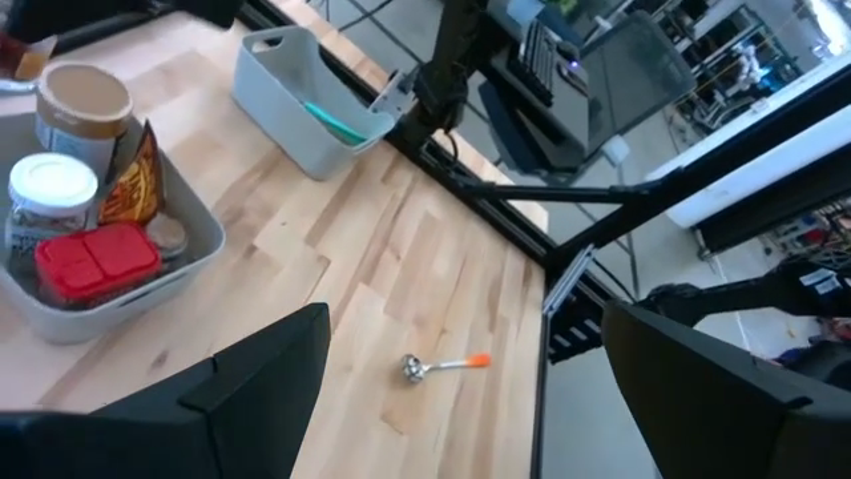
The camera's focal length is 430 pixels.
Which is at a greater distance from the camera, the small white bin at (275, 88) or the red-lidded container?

the small white bin

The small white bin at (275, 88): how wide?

20.9 centimetres

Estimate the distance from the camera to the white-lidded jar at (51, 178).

28.8 centimetres

